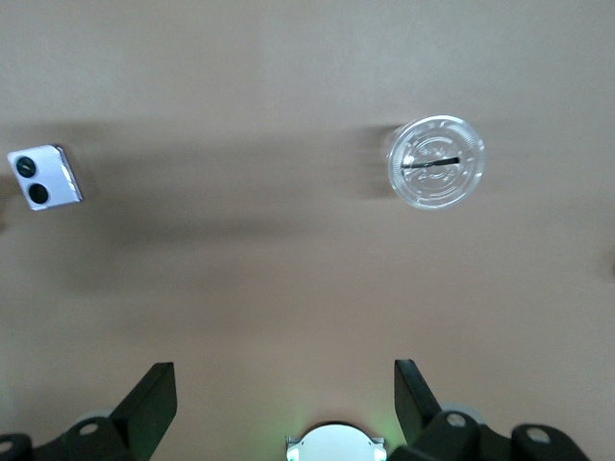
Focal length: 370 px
Do you see a phone anywhere? Answer: Yep.
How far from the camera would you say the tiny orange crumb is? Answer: No tiny orange crumb in view, so I can't say.
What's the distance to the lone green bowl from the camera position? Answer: I can't spot any lone green bowl.
Where in the image can you see the cup? Answer: [434, 161]
How far apart, point to point, are the spot at [565, 79] and the spot at [218, 163]? Answer: It's about 47.4 centimetres.
